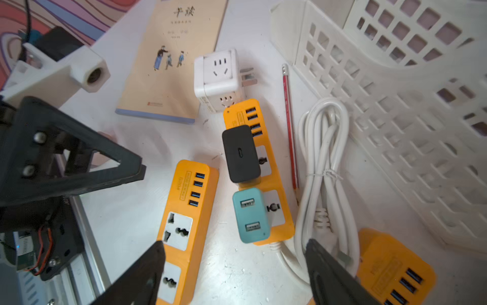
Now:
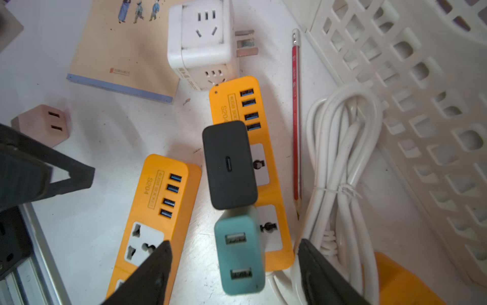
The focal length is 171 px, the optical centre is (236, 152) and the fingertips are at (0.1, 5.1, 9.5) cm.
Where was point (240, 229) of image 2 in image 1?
[250, 196]
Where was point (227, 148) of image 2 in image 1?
[238, 142]
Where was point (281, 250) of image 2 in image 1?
[284, 224]
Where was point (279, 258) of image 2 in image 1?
[283, 230]
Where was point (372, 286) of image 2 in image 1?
[353, 243]
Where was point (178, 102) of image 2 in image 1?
[199, 122]
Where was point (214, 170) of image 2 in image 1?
[231, 157]
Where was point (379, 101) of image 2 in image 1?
[346, 108]
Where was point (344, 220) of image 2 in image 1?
[330, 196]
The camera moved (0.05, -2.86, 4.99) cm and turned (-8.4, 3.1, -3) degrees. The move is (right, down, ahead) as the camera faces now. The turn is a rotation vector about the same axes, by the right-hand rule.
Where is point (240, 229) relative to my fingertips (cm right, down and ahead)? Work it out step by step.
Same point in image 1: (250, 196)
Lens distortion: small
With the camera's turn undone = (250, 196) rotated by (8.4, -3.1, 3) degrees = (239, 170)
Disparity in y = 170 - 229 = -59 px
Pixels from centre = 170 - 152 = 18 px
Depth = (focal length · move down - pixels from centre · move ahead) / disparity = (171 · (-2.86) - 18 · 4.99) / (-59) = (-489.06 - 89.82) / (-59) = -578.88 / (-59) = 9.8 cm
Right of the camera ≈ 0.3 cm
Down from the camera ≈ 4.1 cm
Offset = (right, down, depth) - fingertips = (0.3, 4.1, 9.8) - (0.1, 5.1, 9.5) = (0.2, -1.0, 0.3) cm
Between the fingers? maybe
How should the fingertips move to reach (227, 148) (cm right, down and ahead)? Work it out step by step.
Same point in image 1: (238, 142)
Lens distortion: small
With the camera's turn undone = (238, 142) rotated by (8.4, -3.1, 3) degrees = (230, 116)
Disparity in y = 116 - 148 = -32 px
Pixels from centre = 116 - 152 = -36 px
Depth = (focal length · move down - pixels from centre · move ahead) / disparity = (171 · (-2.86) - (-36) · 4.99) / (-32) = (-489.06 - (-179.64)) / (-32) = -309.42 / (-32) = 9.7 cm
Right of the camera = (x - centre x) · depth / focal length = (227 - 236) · 9.7 / 171 = -0.5 cm
Down from the camera = (y - centre y) · depth / focal length = (148 - 152) · 9.7 / 171 = -0.2 cm
Offset = (right, down, depth) - fingertips = (-0.5, -0.2, 9.7) - (0.1, 5.1, 9.5) = (-0.6, -5.3, 0.2) cm
Between the fingers? no
